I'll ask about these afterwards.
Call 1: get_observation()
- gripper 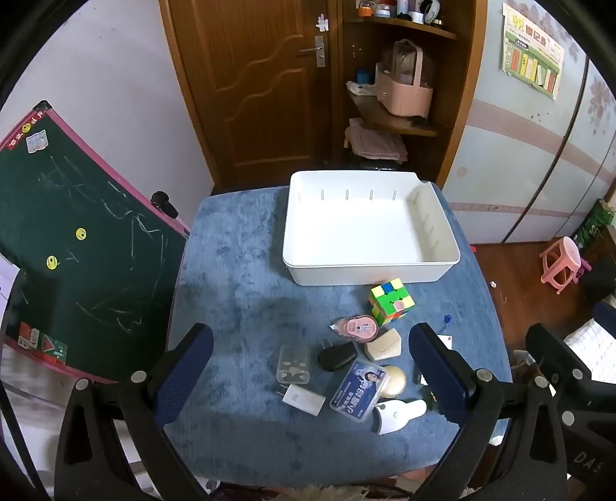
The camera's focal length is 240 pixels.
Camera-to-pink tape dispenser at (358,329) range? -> 36.8 cm
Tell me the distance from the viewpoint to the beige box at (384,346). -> 34.1 cm
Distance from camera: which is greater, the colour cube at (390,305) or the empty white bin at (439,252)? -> The empty white bin
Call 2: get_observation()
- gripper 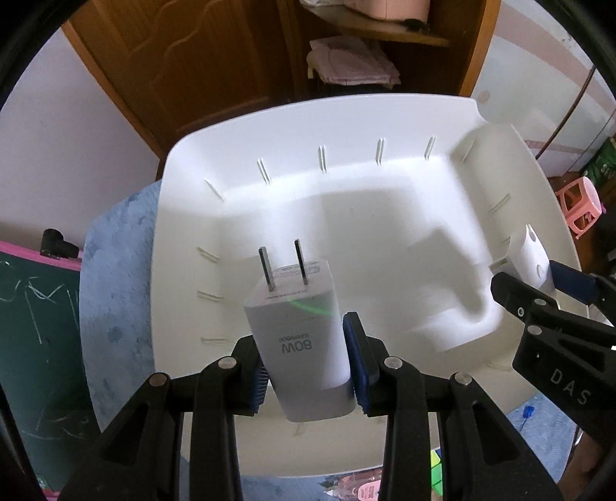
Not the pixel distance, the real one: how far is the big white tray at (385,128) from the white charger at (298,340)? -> 19.5 cm
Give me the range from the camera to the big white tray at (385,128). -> 18.2 cm
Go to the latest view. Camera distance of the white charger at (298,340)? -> 7.1 cm
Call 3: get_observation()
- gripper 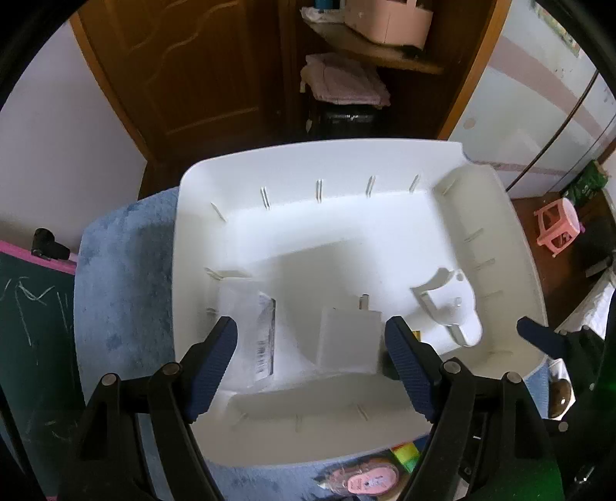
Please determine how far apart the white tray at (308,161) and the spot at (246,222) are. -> 9.7 cm
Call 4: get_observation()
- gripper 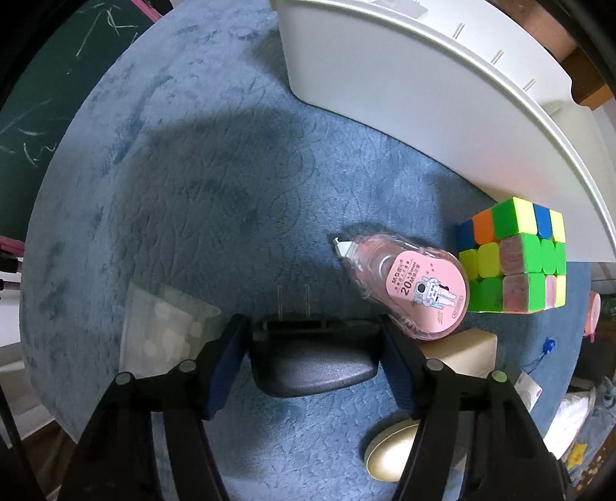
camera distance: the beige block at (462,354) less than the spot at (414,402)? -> No
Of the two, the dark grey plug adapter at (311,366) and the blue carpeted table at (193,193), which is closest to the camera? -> The dark grey plug adapter
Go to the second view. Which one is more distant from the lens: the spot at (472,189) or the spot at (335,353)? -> The spot at (472,189)
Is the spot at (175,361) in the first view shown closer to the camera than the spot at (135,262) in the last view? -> Yes
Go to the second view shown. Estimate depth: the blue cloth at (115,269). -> 22.6 cm
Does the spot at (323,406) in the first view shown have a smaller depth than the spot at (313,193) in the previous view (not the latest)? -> No
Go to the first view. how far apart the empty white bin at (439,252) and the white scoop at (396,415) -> 31.3 cm
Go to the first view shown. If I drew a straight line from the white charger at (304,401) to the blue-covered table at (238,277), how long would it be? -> 26.5 cm
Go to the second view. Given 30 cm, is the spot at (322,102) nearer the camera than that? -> Yes
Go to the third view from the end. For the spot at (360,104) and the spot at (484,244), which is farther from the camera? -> The spot at (484,244)
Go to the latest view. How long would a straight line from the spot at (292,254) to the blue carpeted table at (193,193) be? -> 6.6 cm
